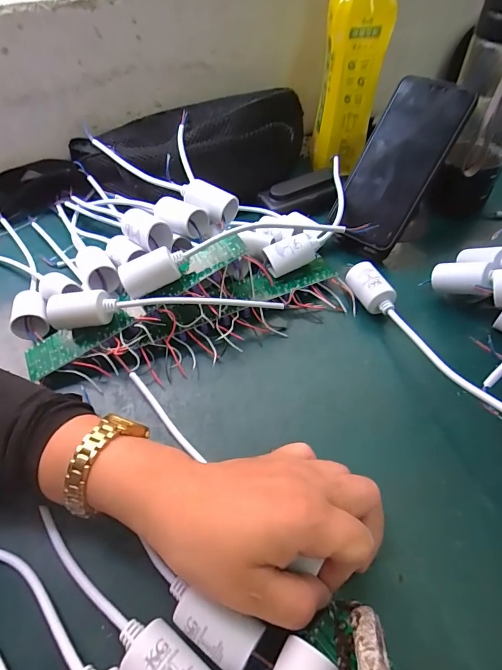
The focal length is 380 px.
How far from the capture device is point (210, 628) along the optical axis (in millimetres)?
187

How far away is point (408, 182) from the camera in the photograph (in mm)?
345

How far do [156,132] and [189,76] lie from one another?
3.16 inches

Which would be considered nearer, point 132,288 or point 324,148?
point 132,288

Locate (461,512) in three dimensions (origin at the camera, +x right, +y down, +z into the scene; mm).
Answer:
(135, 114, 244)

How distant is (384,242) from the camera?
36.7cm

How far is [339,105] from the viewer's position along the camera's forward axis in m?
0.416

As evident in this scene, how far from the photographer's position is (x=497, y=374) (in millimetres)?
244

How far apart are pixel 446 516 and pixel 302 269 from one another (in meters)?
0.226

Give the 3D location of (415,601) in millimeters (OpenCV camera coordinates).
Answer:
(93, 150, 214)

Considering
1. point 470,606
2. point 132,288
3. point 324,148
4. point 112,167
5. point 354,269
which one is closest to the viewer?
point 470,606

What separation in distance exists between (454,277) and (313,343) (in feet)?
0.426

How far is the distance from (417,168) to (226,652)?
377 mm

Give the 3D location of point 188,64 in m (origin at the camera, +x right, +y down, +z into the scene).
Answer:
(-0.070, -0.302, 0.423)

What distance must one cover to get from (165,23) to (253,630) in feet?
1.683

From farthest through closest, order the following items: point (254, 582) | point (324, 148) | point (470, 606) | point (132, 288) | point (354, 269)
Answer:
point (324, 148) → point (354, 269) → point (132, 288) → point (470, 606) → point (254, 582)

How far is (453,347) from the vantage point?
0.324 m

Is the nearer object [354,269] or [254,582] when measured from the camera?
[254,582]

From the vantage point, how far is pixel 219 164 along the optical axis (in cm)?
40.9

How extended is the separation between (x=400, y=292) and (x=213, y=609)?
292 mm

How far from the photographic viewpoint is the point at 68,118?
0.438 m

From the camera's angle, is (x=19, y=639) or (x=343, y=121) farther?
(x=343, y=121)

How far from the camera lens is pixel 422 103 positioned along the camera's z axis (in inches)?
13.54
